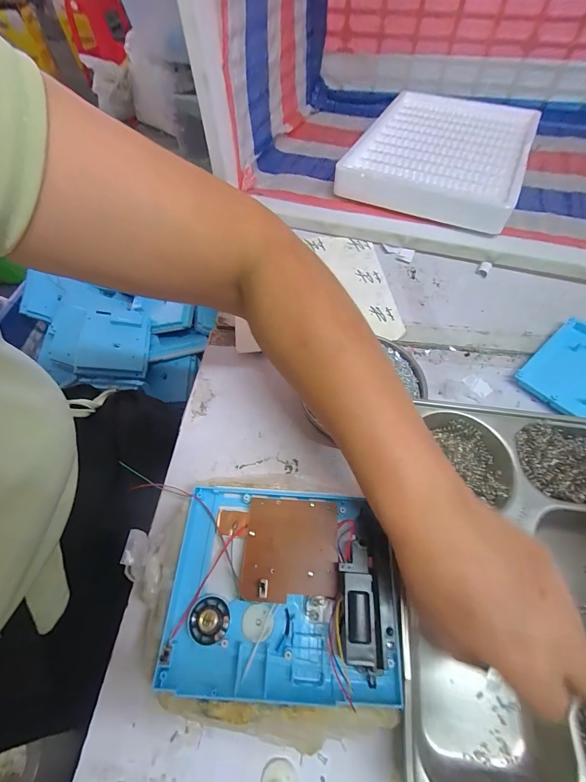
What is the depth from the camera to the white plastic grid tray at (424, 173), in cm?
54.9
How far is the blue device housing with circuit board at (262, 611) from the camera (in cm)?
23.9
